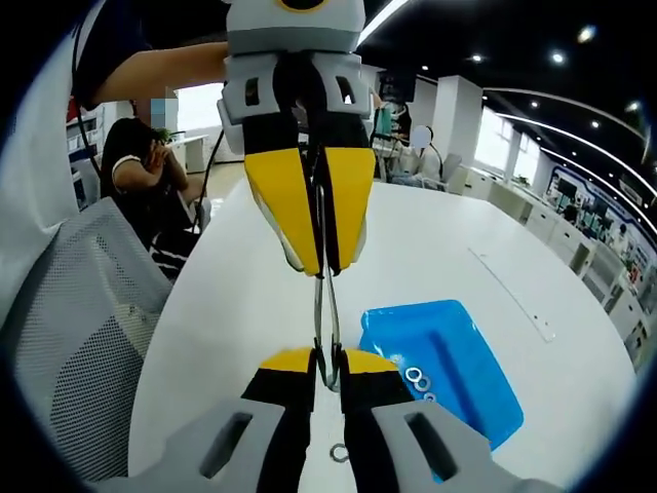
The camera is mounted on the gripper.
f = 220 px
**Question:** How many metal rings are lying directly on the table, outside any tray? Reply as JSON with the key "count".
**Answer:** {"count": 1}

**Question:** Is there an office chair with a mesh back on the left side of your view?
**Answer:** Yes, there is.

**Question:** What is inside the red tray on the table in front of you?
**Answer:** The tray on the table is blue, not red, and it has some metal rings in it.

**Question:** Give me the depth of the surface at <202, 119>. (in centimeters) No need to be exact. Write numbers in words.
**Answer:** Three hundred twenty-six centimetres.

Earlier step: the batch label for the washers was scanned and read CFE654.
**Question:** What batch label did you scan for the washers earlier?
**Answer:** The batch label scanned for the washers was CFE654.

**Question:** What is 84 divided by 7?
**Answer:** It's 12.

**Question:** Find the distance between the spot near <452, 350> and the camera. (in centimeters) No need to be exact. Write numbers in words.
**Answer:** Twenty centimetres.

